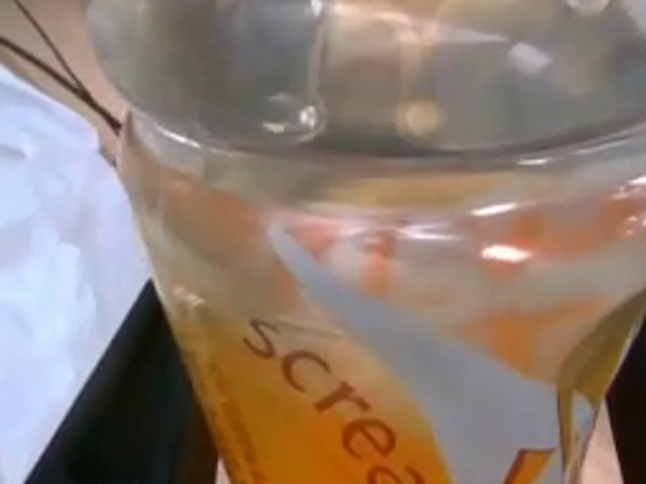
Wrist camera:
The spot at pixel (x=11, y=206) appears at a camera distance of 35 cm.
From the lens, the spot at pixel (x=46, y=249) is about 31 cm away.
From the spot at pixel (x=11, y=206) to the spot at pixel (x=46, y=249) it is 5 cm.
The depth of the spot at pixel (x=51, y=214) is 35 cm.
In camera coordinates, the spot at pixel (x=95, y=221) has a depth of 39 cm.
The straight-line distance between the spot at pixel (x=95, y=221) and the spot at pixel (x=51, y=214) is 4 cm.
